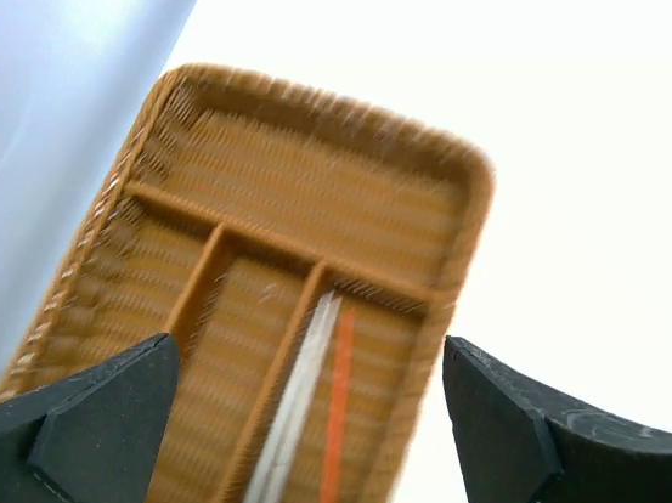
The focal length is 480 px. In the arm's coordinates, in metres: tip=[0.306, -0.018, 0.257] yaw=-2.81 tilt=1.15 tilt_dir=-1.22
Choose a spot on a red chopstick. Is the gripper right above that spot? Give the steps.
Red chopstick: at (329, 482)
Going straight down, the gripper lands at: (333, 391)
Error right in the image ≈ -0.004 m
Error up in the image ≈ -0.069 m
Image right, in the arm's axes = (cos(yaw), sin(yaw)) = (cos(-2.81), sin(-2.81)) = (-0.946, -0.326)
Image up, in the arm's axes = (-sin(yaw), cos(yaw)) = (0.326, -0.946)
Move = error right × image right + error up × image up = -0.004 × (-0.946, -0.326) + (-0.069) × (0.326, -0.946) = (-0.019, 0.067) m
New position = tip + move = (0.306, -0.018) + (-0.019, 0.067) = (0.287, 0.049) m
Length of the move = √((-0.019)² + 0.067²) = 0.070 m
Lined up (within 0.02 m)? 0.070 ≥ 0.02, so no
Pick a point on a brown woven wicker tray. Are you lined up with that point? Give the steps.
Brown woven wicker tray: at (257, 193)
Going straight down, the gripper lands at: (333, 391)
Error right in the image ≈ -0.068 m
Error up in the image ≈ 0.174 m
Image right, in the arm's axes = (cos(yaw), sin(yaw)) = (cos(-2.81), sin(-2.81)) = (-0.946, -0.326)
Image up, in the arm's axes = (-sin(yaw), cos(yaw)) = (0.326, -0.946)
Move = error right × image right + error up × image up = -0.068 × (-0.946, -0.326) + 0.174 × (0.326, -0.946) = (0.121, -0.142) m
New position = tip + move = (0.306, -0.018) + (0.121, -0.142) = (0.427, -0.160) m
Length of the move = √(0.121² + (-0.142)²) = 0.187 m
Lined up (within 0.02 m)? 0.187 ≥ 0.02, so no
